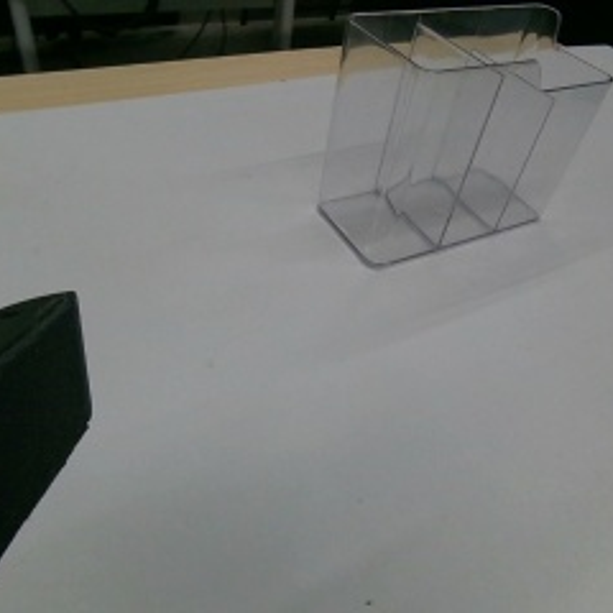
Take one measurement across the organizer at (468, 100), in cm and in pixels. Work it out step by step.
Actual span ≈ 13.3 cm
Edges: (327, 142), (587, 128)
Apparent span = √((587 - 327)² + (142 - 128)²) = 260 px
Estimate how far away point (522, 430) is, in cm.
22.3
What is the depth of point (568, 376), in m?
0.246
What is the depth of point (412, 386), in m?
0.230
